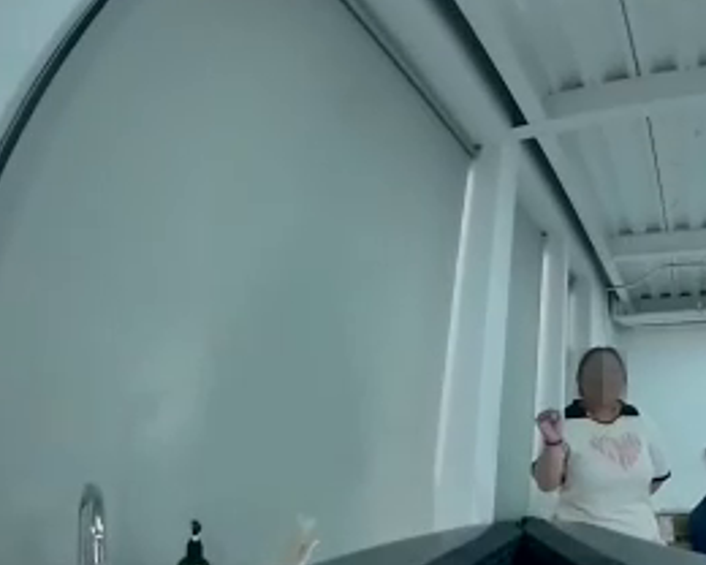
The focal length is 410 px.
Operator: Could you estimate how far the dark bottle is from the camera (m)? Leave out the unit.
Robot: 0.62
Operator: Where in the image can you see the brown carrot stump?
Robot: not in view
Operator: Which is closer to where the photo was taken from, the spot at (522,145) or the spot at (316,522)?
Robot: spot at (316,522)
